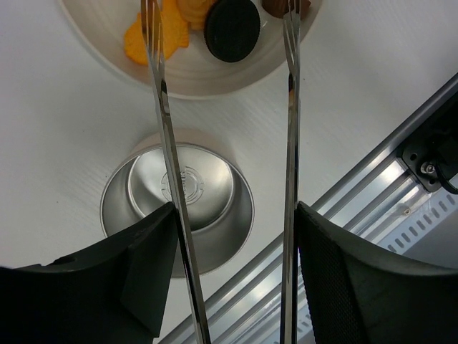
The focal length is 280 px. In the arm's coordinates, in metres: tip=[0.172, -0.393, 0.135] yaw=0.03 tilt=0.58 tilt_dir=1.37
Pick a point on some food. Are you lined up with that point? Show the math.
Food: at (232, 23)
Spot straight below the gripper: (217, 154)
Error right in the image ≈ 0.013 m
Error up in the image ≈ 0.107 m
Image right, in the arm's axes = (cos(yaw), sin(yaw)) = (cos(0.03), sin(0.03)) = (1.000, 0.030)
Image up, in the arm's axes = (-sin(yaw), cos(yaw)) = (-0.030, 1.000)
Move = error right × image right + error up × image up = 0.013 × (1.000, 0.030) + 0.107 × (-0.030, 1.000) = (0.010, 0.107) m
Target = tip + move = (0.172, -0.393) + (0.010, 0.107) = (0.182, -0.286) m
Distance to move = √(0.010² + 0.107²) = 0.107 m
Lined up (within 0.02 m)? 0.107 ≥ 0.02, so no
